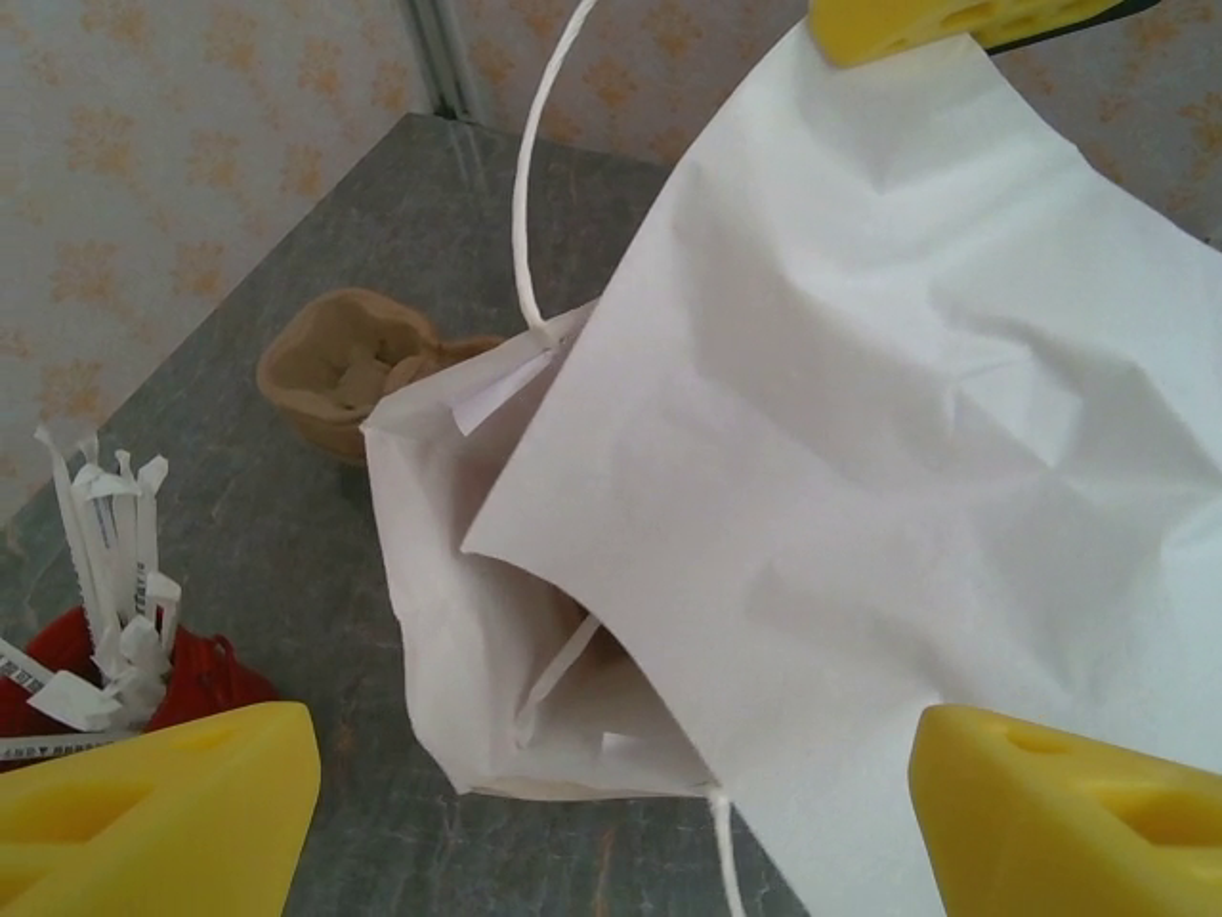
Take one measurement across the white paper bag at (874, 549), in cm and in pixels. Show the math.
Physical size ≈ 17.6 cm
Edge pixels: (700, 751), (1162, 219)
Size in the image = sqrt((1162 - 700)^2 + (751 - 219)^2) = 705 px
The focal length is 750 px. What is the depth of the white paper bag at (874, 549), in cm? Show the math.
Distance = focal length * physical size / size in the image = 750 * 17.6 / 705 = 18.7 cm
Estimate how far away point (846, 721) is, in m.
0.19
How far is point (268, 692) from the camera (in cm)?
45.7
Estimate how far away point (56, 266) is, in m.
0.55
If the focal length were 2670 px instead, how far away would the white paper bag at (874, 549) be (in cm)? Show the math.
Distance = focal length * physical size / size in the image = 2670 * 17.6 / 705 = 66.7 cm
